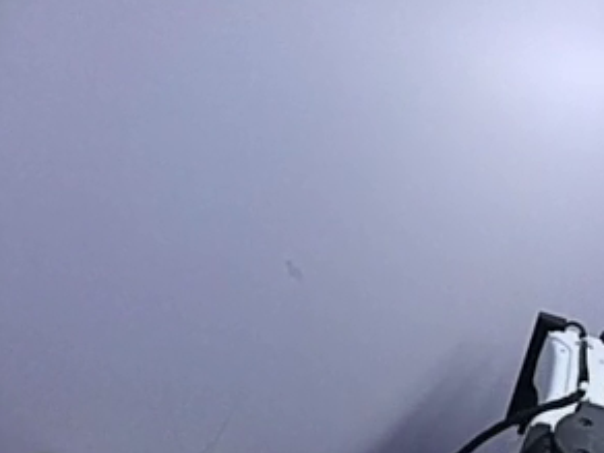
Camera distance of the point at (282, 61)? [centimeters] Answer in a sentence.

Along the camera's viewing axis, the point at (282, 61) is 77.3 centimeters out.

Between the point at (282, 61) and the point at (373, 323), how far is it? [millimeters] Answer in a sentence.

The point at (373, 323) and the point at (282, 61) are 306 millimeters apart.

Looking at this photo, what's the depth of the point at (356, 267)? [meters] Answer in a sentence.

From where the picture was taken, the point at (356, 267) is about 0.771 meters away.

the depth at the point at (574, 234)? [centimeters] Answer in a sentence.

From where the picture was taken, the point at (574, 234) is about 73.8 centimeters away.

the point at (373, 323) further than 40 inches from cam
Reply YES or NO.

NO

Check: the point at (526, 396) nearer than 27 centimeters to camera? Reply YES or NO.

NO

